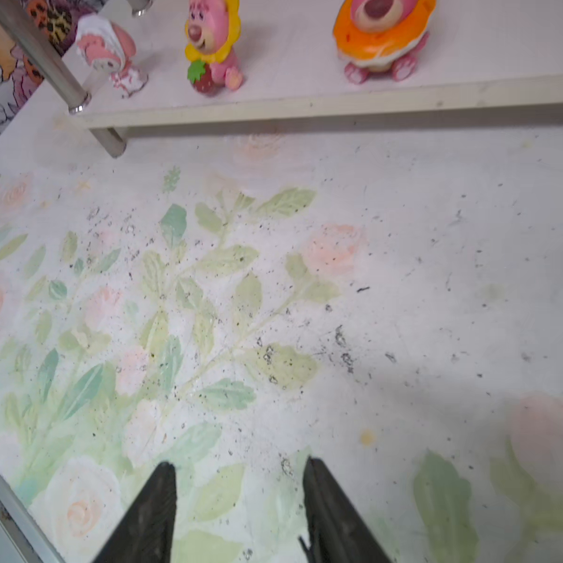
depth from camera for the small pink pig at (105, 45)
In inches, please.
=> 11.1 in
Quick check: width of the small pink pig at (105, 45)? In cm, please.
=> 4.3 cm
